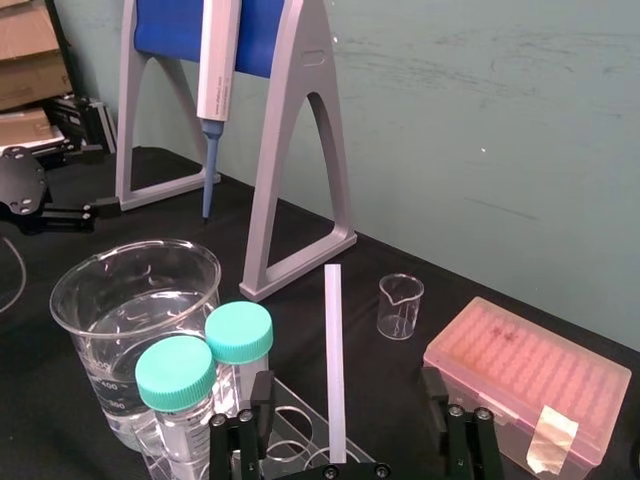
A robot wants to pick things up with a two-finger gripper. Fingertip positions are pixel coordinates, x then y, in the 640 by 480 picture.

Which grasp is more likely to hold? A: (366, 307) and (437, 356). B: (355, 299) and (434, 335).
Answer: B

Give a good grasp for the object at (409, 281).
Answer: [[365, 306], [430, 319]]

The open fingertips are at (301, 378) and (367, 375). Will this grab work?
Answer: Yes

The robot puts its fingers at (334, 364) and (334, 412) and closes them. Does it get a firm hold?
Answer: No

